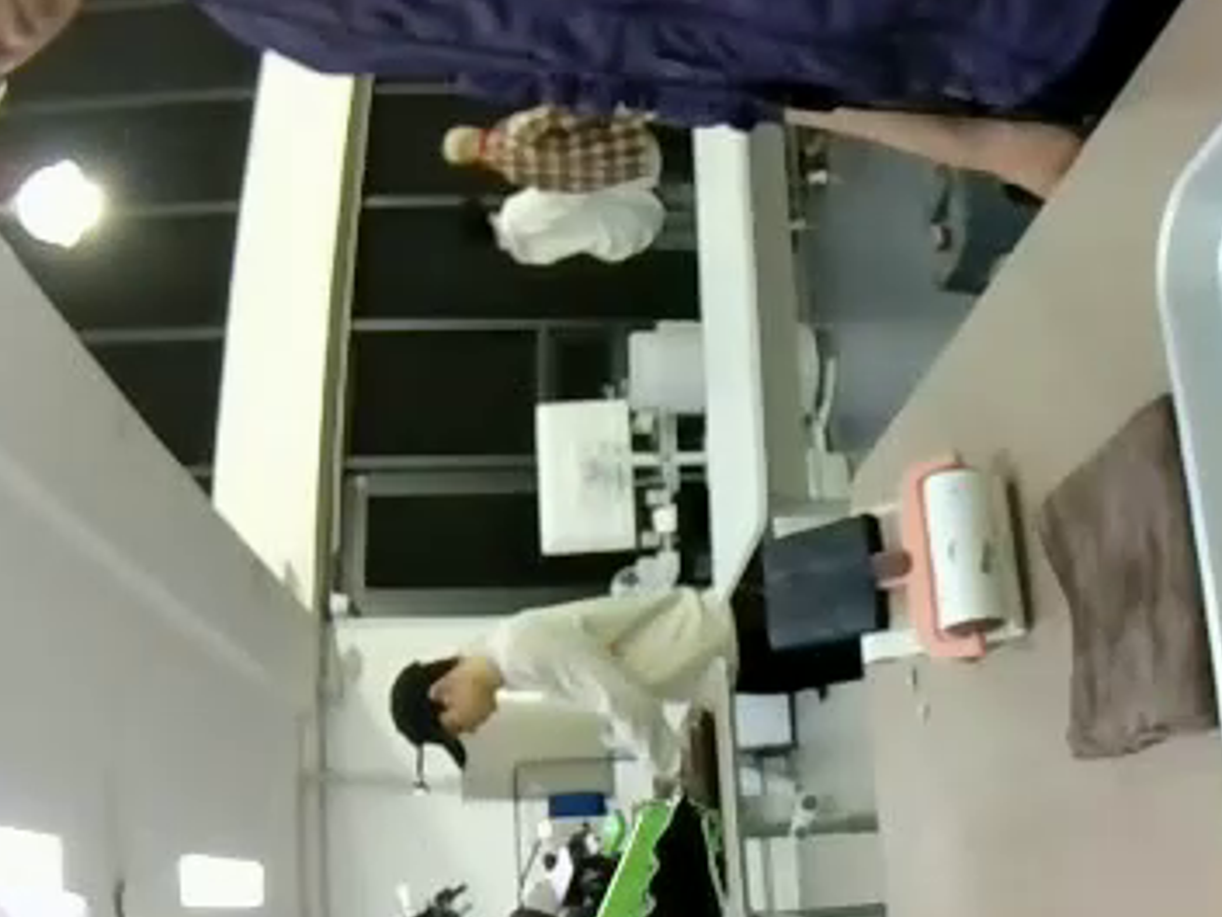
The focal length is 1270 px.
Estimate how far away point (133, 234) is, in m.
5.328
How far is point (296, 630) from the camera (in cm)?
573.0
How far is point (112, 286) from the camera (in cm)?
529.3
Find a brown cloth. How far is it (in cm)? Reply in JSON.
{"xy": [1116, 519], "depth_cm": 66.1}
